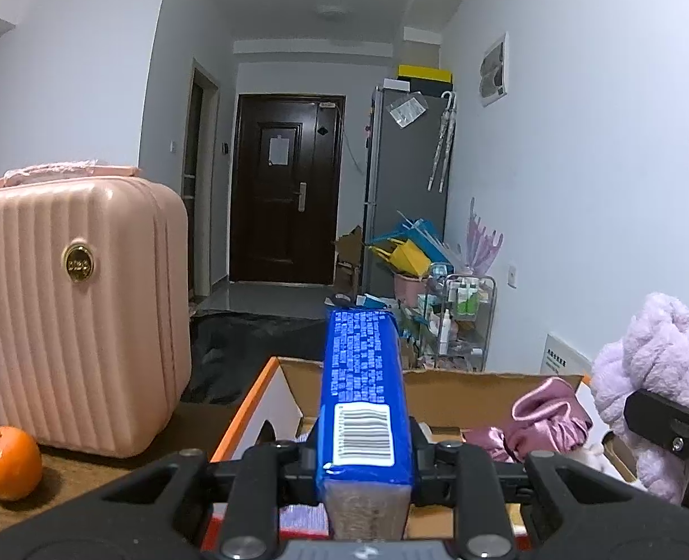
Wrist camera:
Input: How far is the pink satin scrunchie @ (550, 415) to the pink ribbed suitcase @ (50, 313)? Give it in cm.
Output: Approx. 38.6 cm.
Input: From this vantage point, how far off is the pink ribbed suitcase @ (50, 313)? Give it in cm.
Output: Approx. 26.5 cm.
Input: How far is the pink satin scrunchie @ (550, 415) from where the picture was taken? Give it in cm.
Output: Approx. 27.3 cm.
